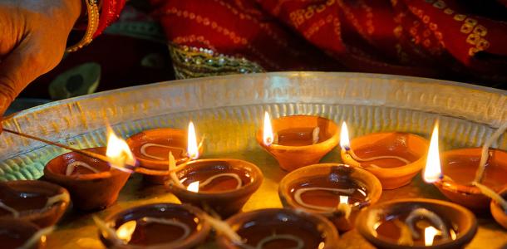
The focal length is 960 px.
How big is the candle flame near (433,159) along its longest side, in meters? 0.038 meters
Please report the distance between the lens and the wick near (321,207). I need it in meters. 0.568 meters
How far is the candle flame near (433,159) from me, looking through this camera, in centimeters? 59.2 centimeters
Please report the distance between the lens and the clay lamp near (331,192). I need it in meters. 0.601 meters
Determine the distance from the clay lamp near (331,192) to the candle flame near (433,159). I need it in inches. 2.6 inches
